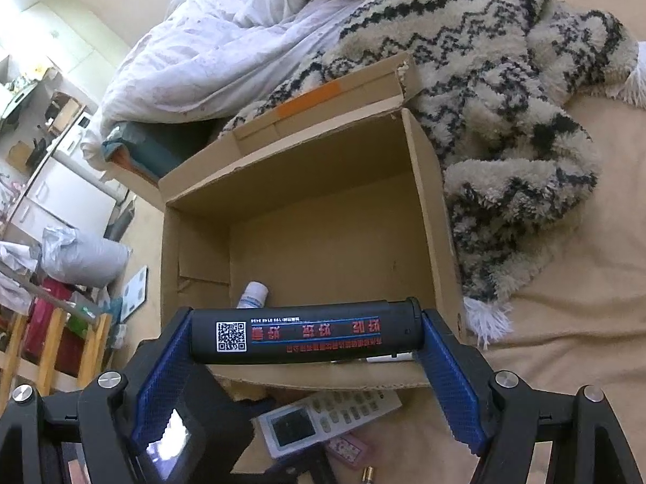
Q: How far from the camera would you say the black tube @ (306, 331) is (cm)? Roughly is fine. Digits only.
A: 10
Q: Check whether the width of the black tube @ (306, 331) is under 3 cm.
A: Yes.
